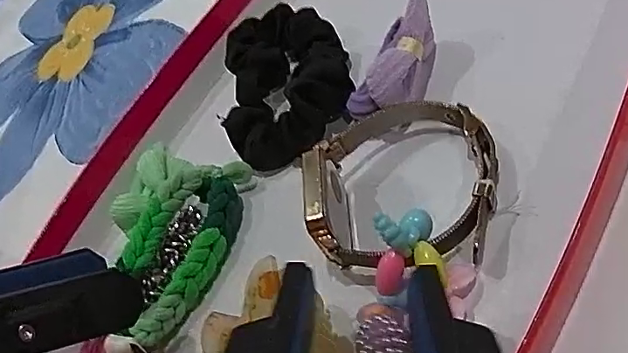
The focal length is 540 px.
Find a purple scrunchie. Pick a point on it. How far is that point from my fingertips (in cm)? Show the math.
Where the fingertips would meet: pixel (357, 288), depth ≈ 12.9 cm
Purple scrunchie: pixel (397, 74), depth ≈ 18.5 cm
Ahead = object depth - fingertip depth = 18.5 - 12.9 = 5.6 cm
Right of the fingertips ≈ 1.4 cm
Down from the fingertips ≈ -5.9 cm
Straight-line distance = sqrt(ahead^2 + right^2 + down^2) = sqrt(5.6^2 + 1.4^2 + (-5.9)^2) = 8.3 cm
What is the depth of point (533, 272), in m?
0.136
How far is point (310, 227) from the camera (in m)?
0.153
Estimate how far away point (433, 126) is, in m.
0.184
